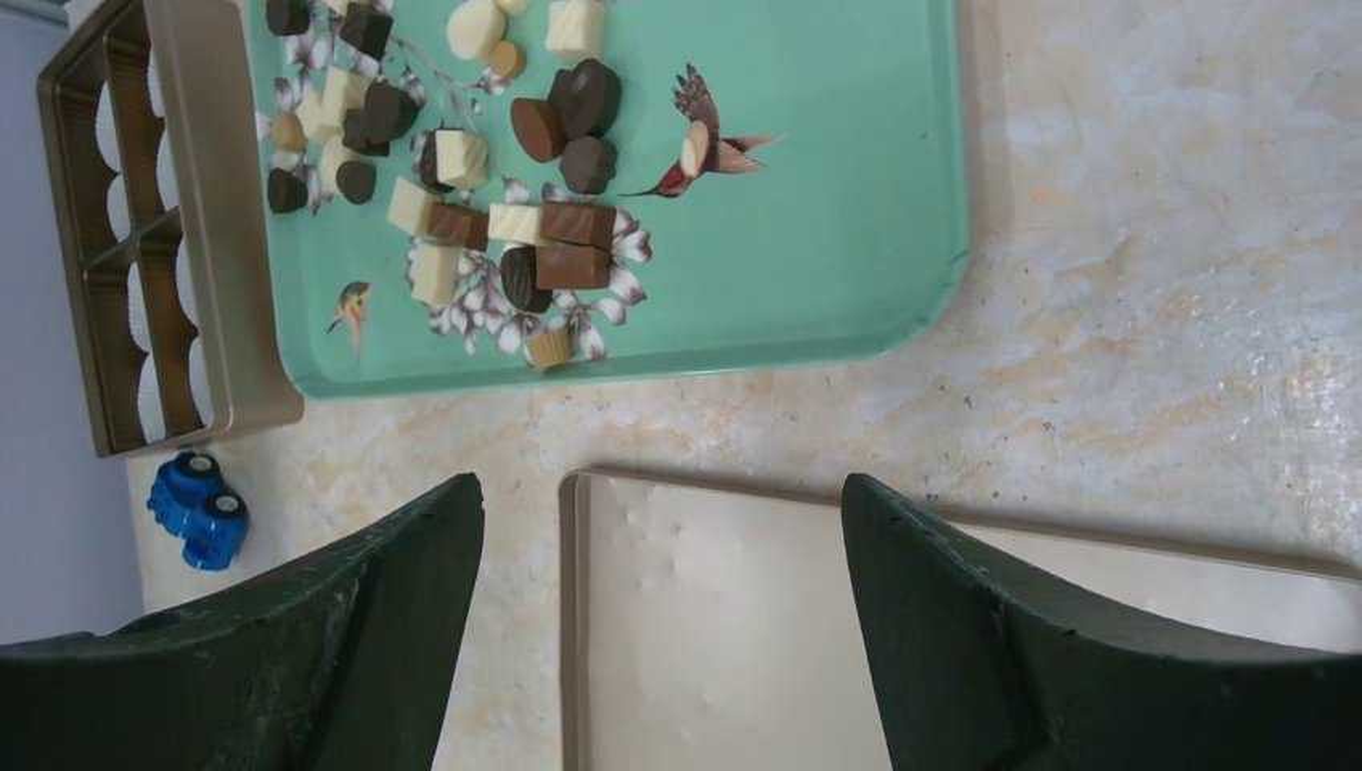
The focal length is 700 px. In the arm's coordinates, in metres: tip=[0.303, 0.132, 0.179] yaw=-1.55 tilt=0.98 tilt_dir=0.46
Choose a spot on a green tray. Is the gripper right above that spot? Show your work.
Green tray: pixel (787, 269)
Spot straight below the gripper: (879, 435)
Error right in the image ≈ -0.038 m
Error up in the image ≈ 0.071 m
Image right, in the arm's axes = (cos(yaw), sin(yaw)) = (cos(-1.55), sin(-1.55)) = (0.021, -1.000)
Image up, in the arm's axes = (-sin(yaw), cos(yaw)) = (1.000, 0.021)
Move = error right × image right + error up × image up = -0.038 × (0.021, -1.000) + 0.071 × (1.000, 0.021) = (0.070, 0.039) m
Target = tip + move = (0.303, 0.132) + (0.070, 0.039) = (0.373, 0.171) m
Distance to move = √(0.070² + 0.039²) = 0.080 m
Lined up (within 0.02 m)? 0.080 ≥ 0.02, so no
